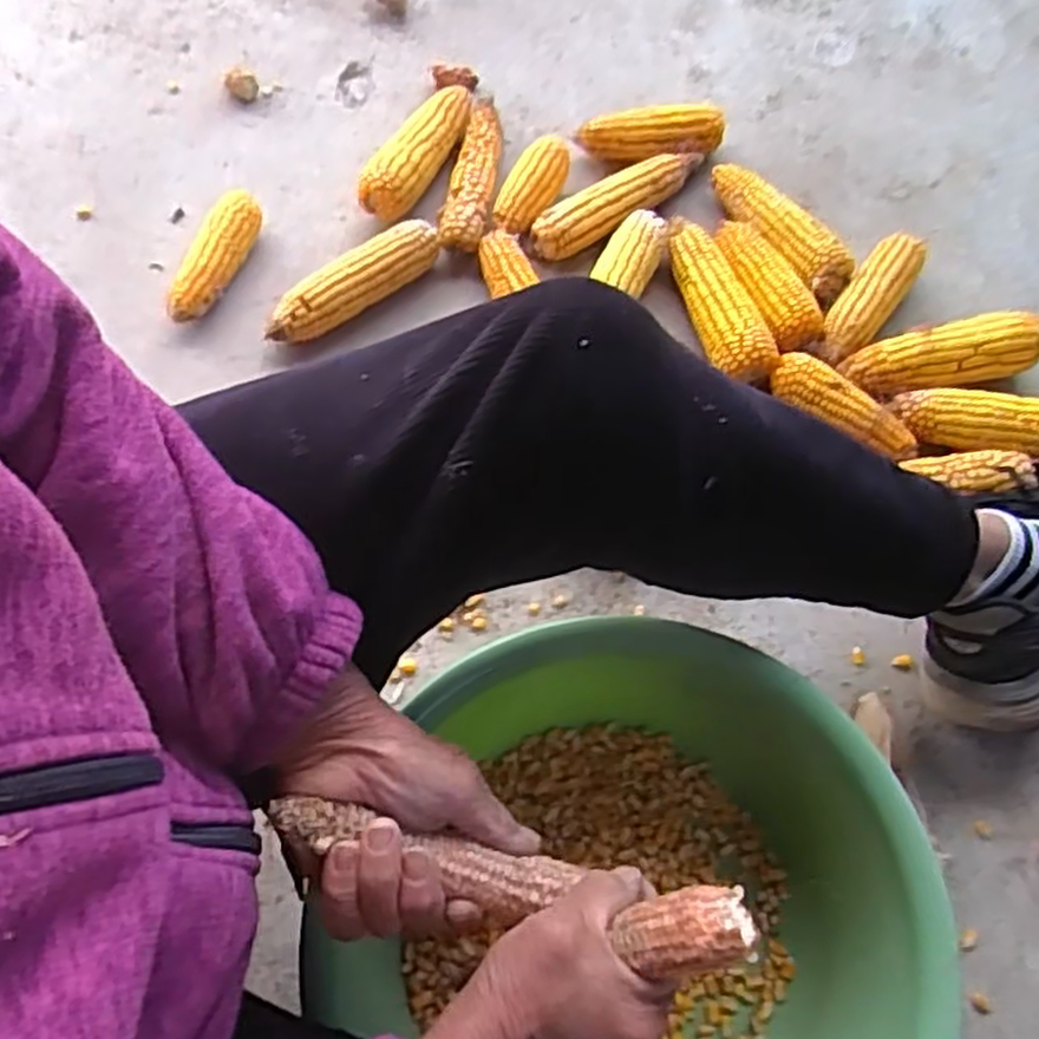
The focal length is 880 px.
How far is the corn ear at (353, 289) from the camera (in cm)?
76.4
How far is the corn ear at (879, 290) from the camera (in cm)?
76.7
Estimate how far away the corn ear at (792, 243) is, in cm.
80.0
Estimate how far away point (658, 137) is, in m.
0.819
